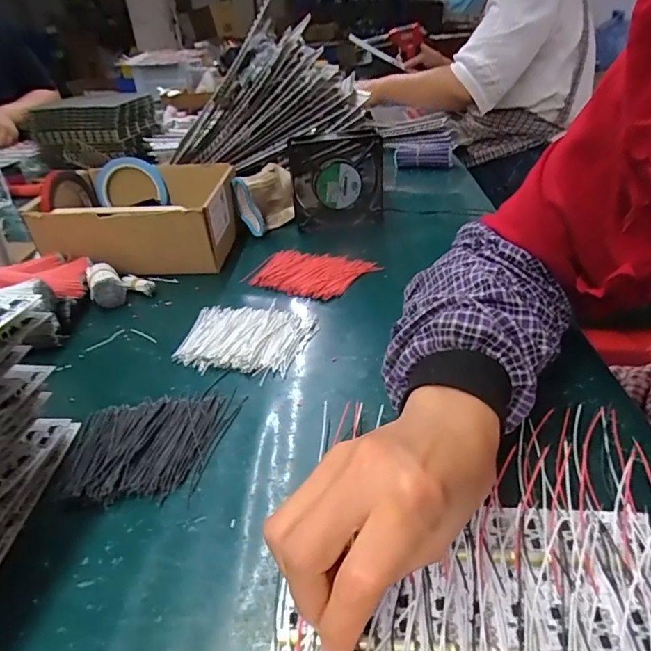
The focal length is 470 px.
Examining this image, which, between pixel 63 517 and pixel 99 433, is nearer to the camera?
pixel 63 517

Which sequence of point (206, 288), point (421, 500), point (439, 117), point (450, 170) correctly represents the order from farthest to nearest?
point (439, 117) → point (450, 170) → point (206, 288) → point (421, 500)

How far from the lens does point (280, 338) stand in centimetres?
43.4

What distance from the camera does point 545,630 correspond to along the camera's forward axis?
218 mm

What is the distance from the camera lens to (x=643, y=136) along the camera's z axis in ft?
0.77

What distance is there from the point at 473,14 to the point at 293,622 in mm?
1246

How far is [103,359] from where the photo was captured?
441 millimetres

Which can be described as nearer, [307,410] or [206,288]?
[307,410]

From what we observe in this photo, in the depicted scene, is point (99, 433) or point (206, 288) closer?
point (99, 433)

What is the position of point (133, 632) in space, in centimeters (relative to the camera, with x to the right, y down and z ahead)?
(-9.5, 15.3, 23.2)

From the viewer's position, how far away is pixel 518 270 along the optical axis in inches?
13.62

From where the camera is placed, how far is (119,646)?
22.7 cm

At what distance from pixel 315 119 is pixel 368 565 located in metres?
0.65

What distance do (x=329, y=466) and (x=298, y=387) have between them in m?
0.16

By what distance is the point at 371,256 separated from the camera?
0.57 metres

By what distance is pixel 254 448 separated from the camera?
332mm

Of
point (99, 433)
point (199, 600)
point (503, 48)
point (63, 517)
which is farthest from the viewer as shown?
point (503, 48)

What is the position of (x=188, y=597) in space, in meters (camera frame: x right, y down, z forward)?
(-0.072, 0.143, 0.244)

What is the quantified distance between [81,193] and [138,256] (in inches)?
7.21

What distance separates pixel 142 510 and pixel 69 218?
1.239ft

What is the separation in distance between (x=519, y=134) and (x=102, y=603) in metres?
1.18

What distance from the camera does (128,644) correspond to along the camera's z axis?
0.23 m

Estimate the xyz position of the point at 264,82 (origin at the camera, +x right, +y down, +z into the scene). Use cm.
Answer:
(-8.7, -34.8, 66.9)
